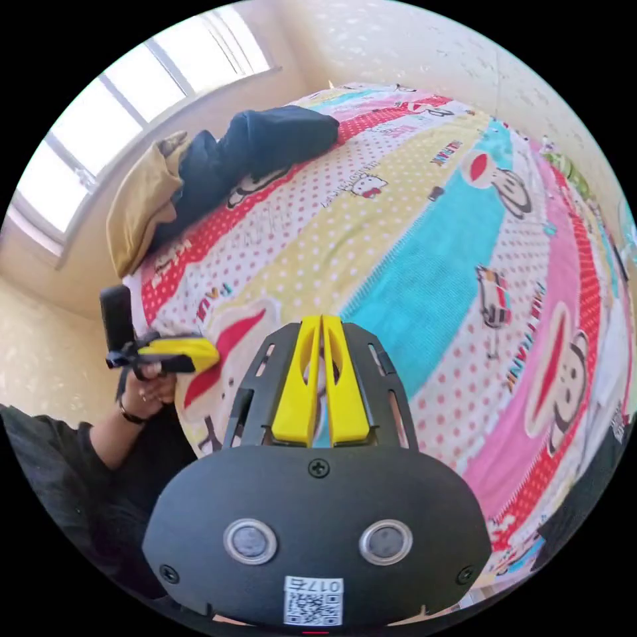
The spot at (x=189, y=213) is at a depth of 19.9 centimeters.
Measured point to point, the spot at (x=341, y=160) and the spot at (x=212, y=207) are 18.8 centimeters apart.
Looking through the camera, the spot at (x=296, y=169) is about 19.3 centimeters away.
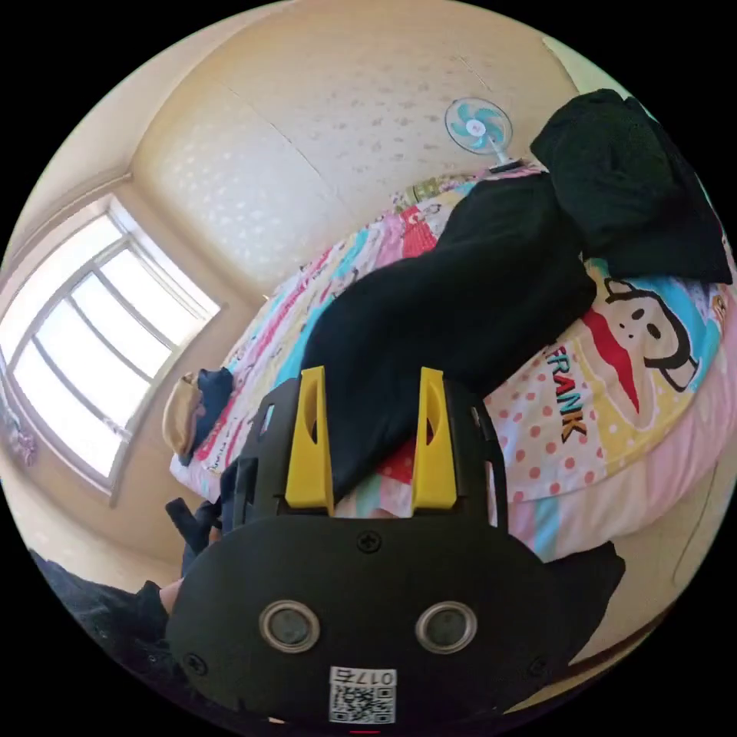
The spot at (x=533, y=344) is at a depth of 16.6 centimeters.
Measured point to point, the spot at (x=239, y=246) and the spot at (x=533, y=344) are 223.5 centimeters apart.
Looking through the camera, the spot at (x=239, y=246) is about 155.3 centimeters away.
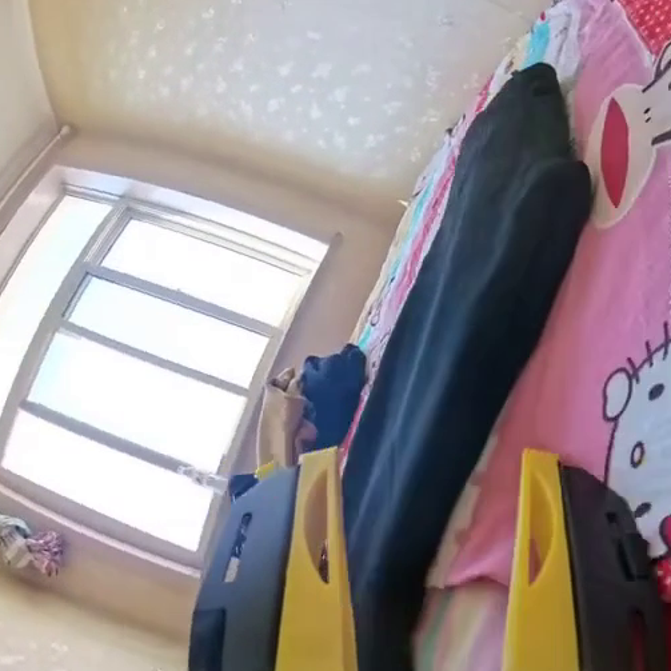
The spot at (x=323, y=316) is at a depth of 202.3 centimeters.
Measured point to point, the spot at (x=323, y=316) and the spot at (x=292, y=303) are 26.4 centimeters apart.
Looking through the camera, the spot at (x=238, y=231) is about 236.4 centimeters away.
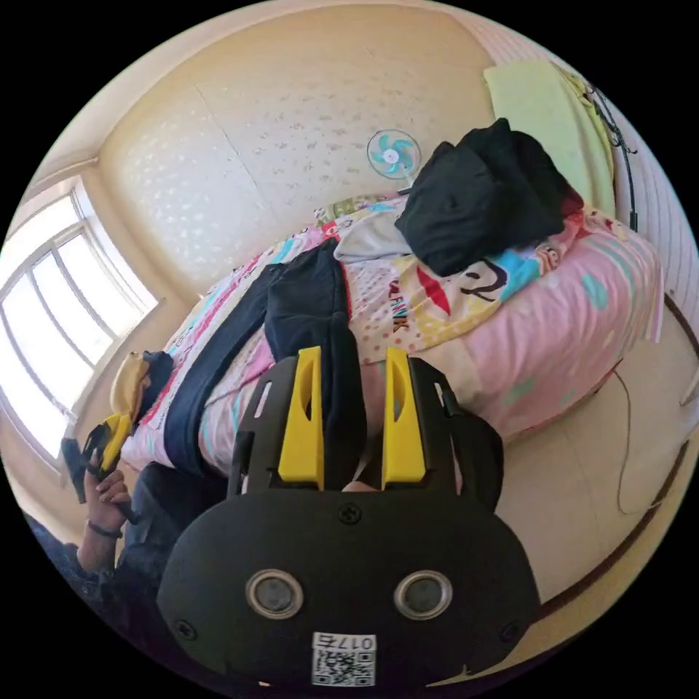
The spot at (x=507, y=218) is at a depth of 23.5 centimeters.
Measured point to point, the spot at (x=445, y=364) and the spot at (x=496, y=285) are 16.7 centimeters apart.
Looking through the camera, the spot at (x=332, y=183) is about 128.9 centimeters away.
